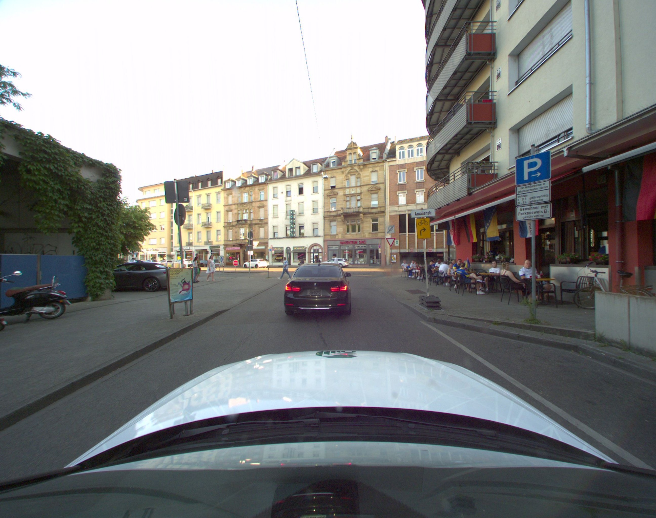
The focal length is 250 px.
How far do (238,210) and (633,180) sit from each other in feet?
172

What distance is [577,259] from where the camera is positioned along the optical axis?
7615 mm

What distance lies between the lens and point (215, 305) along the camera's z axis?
8.36 m

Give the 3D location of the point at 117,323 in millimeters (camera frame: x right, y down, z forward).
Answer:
(-5013, 1514, 5729)

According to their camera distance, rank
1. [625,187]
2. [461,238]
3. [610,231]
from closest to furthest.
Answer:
[625,187] < [610,231] < [461,238]

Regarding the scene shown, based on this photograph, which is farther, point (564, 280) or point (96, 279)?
point (96, 279)

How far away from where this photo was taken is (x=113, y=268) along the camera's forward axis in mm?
9535

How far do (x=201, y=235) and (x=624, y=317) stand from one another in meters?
60.9

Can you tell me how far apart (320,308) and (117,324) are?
4647 millimetres

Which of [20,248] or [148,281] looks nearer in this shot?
[20,248]

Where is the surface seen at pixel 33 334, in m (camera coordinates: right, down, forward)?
(-5.85, 1.49, 4.80)

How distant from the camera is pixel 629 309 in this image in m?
3.91

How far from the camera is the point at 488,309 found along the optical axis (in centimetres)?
657

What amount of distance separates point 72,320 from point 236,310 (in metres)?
3.73

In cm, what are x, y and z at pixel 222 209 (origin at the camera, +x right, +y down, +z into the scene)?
(-2328, -993, 5180)

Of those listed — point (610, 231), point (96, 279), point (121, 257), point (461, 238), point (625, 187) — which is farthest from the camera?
point (461, 238)

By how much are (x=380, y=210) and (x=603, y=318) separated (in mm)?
35842

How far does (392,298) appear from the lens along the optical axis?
9.55 metres

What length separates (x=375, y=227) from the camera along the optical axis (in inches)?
1800

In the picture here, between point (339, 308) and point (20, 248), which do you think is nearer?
point (339, 308)

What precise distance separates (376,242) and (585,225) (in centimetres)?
3256

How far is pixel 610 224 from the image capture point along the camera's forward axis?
6191mm

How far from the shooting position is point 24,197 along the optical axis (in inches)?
344
